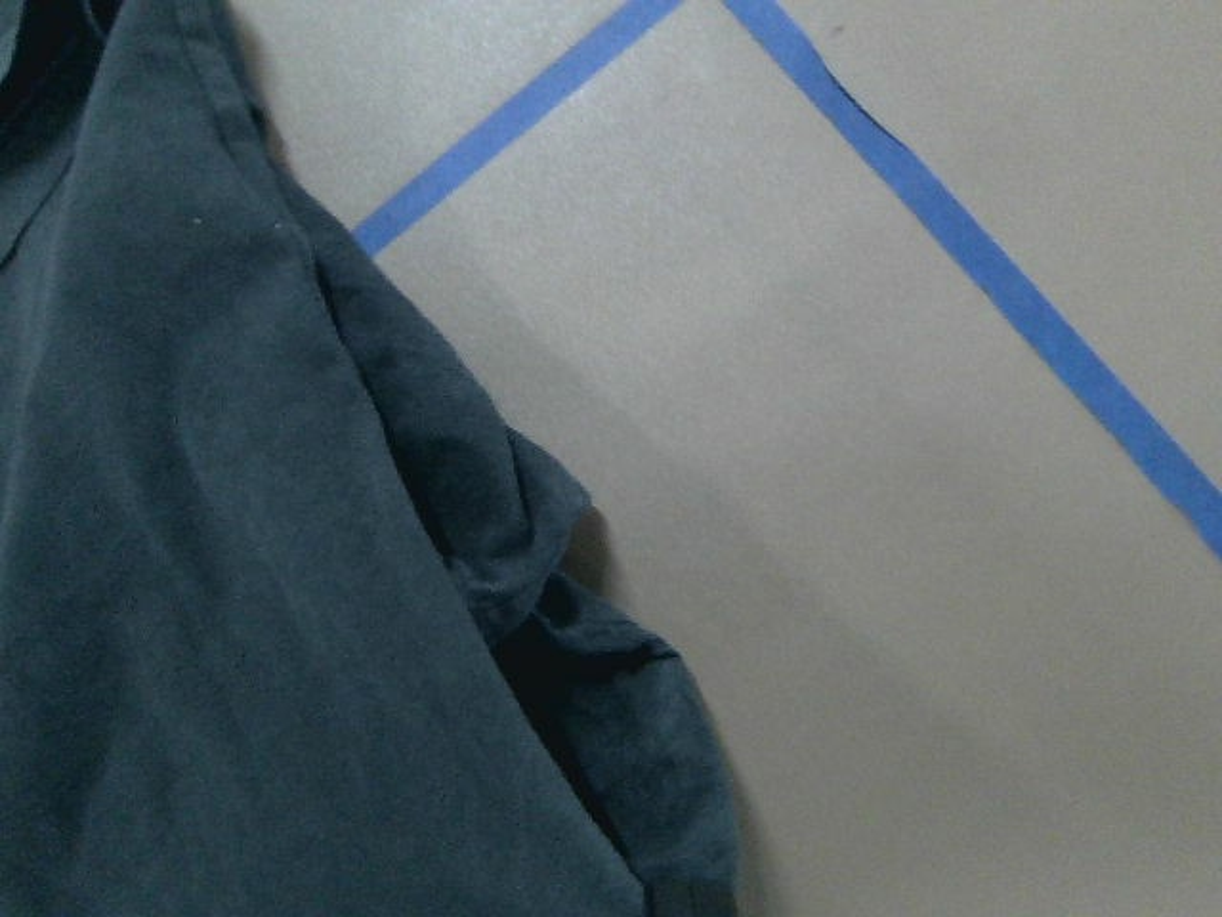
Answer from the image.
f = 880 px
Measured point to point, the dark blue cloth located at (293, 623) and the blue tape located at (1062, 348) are 18.8 cm apart.
